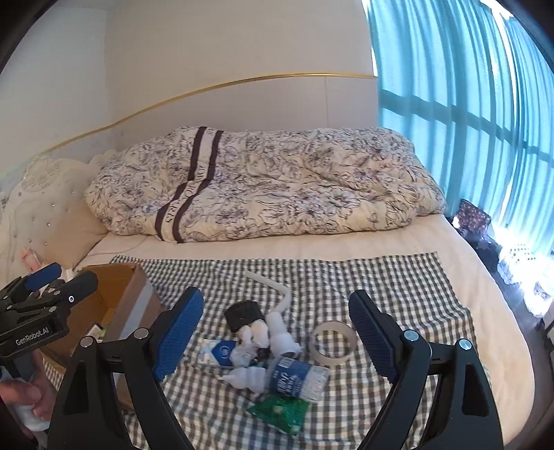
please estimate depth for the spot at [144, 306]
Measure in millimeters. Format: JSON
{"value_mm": 346}
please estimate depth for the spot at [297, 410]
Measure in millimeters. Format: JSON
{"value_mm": 238}
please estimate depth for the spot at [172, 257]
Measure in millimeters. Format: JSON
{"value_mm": 639}
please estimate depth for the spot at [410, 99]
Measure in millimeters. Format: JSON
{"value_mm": 1021}
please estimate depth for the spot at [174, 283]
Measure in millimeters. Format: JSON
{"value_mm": 529}
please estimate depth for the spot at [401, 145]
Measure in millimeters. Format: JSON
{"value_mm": 754}
